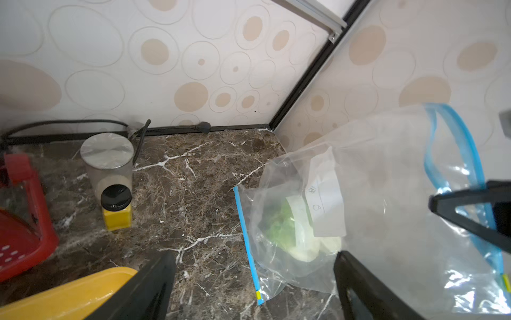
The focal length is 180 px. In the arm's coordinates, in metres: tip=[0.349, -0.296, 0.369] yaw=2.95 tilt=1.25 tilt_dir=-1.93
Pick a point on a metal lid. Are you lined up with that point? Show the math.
Metal lid: at (107, 149)
Where the gripper would land if lowered straight down: (164, 313)
Error right in the picture ≈ -0.168 m
Error up in the picture ≈ 0.182 m
Picture right, in the arm's axes = (cos(yaw), sin(yaw)) = (cos(2.95), sin(2.95)) = (-0.982, 0.190)
Picture up, in the arm's axes = (-sin(yaw), cos(yaw)) = (-0.190, -0.982)
Move = error right × picture right + error up × picture up = -0.168 × (-0.982, 0.190) + 0.182 × (-0.190, -0.982) = (0.130, -0.211) m
Goal = tip + move = (0.349, -0.296) + (0.130, -0.211) = (0.479, -0.507) m
Distance to move = √(0.130² + (-0.211)²) = 0.248 m
Lined up (within 0.02 m)? 0.248 ≥ 0.02, so no
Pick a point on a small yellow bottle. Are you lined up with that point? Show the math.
Small yellow bottle: at (116, 196)
Where the gripper would land if lowered straight down: (164, 313)
Error right in the picture ≈ -0.136 m
Error up in the picture ≈ 0.137 m
Picture right, in the arm's axes = (cos(yaw), sin(yaw)) = (cos(2.95), sin(2.95)) = (-0.982, 0.190)
Picture up, in the arm's axes = (-sin(yaw), cos(yaw)) = (-0.190, -0.982)
Move = error right × picture right + error up × picture up = -0.136 × (-0.982, 0.190) + 0.137 × (-0.190, -0.982) = (0.108, -0.160) m
Goal = tip + move = (0.349, -0.296) + (0.108, -0.160) = (0.457, -0.456) m
Distance to move = √(0.108² + (-0.160)²) = 0.193 m
Lined up (within 0.02 m)? 0.193 ≥ 0.02, so no
